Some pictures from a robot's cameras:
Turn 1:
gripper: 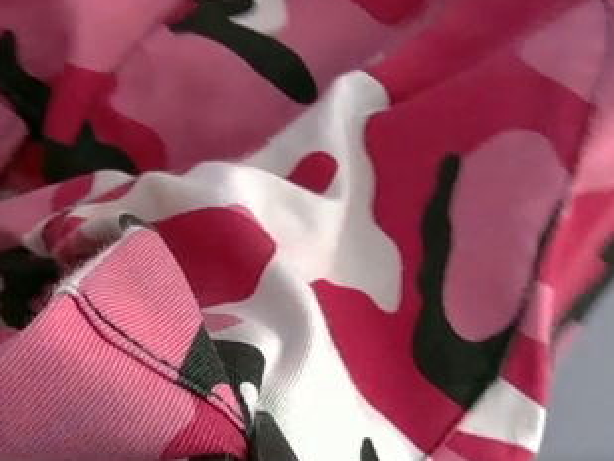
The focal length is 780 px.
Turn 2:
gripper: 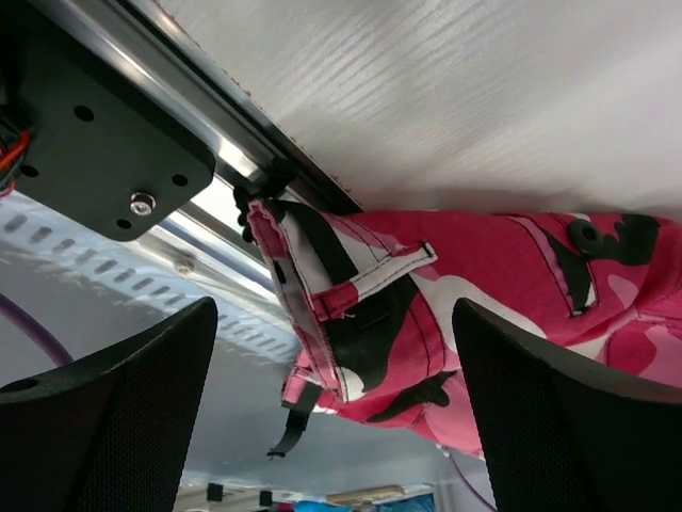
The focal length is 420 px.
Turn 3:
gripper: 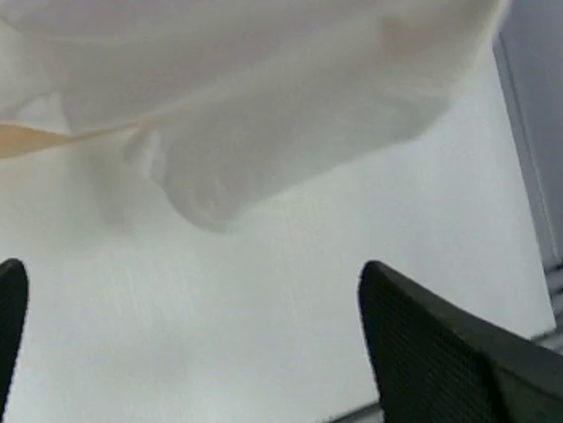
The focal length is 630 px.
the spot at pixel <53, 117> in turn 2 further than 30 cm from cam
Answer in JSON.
{"value": false}
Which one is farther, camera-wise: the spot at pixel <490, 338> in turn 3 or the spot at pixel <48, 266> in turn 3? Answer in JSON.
{"value": "spot at pixel <48, 266> in turn 3"}
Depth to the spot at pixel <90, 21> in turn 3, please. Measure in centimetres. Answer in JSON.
{"value_cm": 36.9}
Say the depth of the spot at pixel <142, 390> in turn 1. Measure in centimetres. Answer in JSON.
{"value_cm": 11.4}
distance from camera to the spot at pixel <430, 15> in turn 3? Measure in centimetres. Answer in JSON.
{"value_cm": 23.3}
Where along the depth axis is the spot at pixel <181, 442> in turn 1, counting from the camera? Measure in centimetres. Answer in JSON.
{"value_cm": 11.7}
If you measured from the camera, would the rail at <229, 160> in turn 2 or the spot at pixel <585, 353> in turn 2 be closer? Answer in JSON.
{"value": "rail at <229, 160> in turn 2"}
